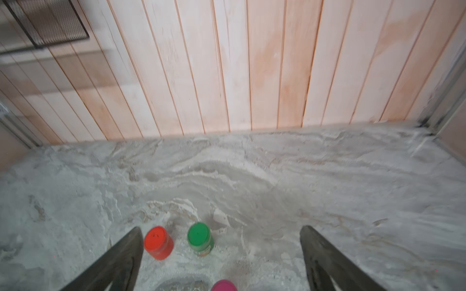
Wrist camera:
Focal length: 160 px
**Question:** How far does the arm still need to advance before the fingertips are even with the green jar? No need to be exact. Use a full sentence.
**Answer:** Along the tool axis, the green jar sits beyond the tool tip by 9 centimetres.

**Question:** The red cup at (x=157, y=239) right of the gripper?
**Answer:** No.

**Question:** How far should you strafe to line up with the green jar? No need to be exact. Use a full sentence.
**Answer:** Compared with the fingertips, the green jar sits off to the side by 4 centimetres left.

